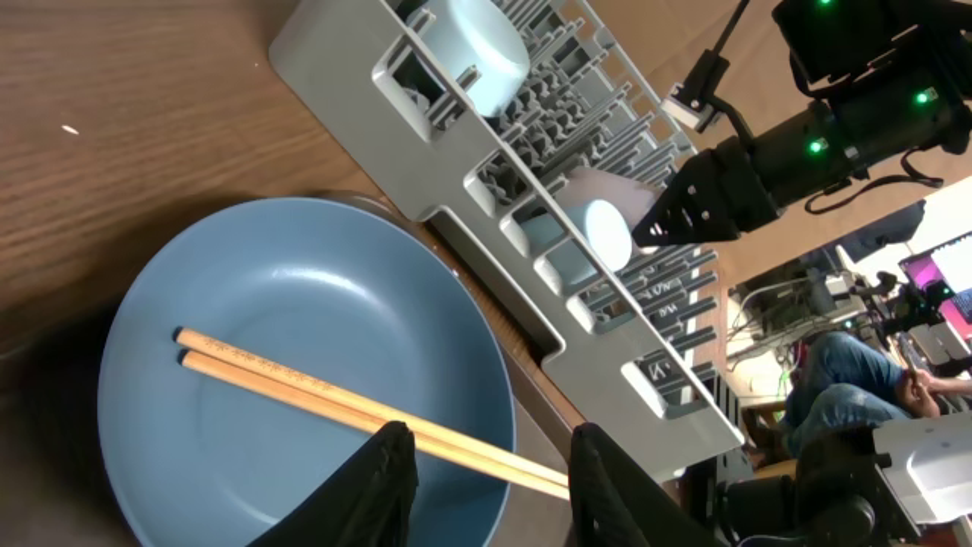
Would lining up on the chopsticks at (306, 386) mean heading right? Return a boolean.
false
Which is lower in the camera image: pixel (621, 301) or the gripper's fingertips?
the gripper's fingertips
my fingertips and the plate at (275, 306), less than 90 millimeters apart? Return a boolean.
false
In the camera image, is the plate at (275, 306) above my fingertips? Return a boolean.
true
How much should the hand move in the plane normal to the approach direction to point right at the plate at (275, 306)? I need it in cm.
11.7 to the left and 6.2 down
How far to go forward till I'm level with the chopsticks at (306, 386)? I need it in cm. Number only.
11.8
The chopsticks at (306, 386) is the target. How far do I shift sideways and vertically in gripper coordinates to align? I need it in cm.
8.8 to the left and 8.1 down
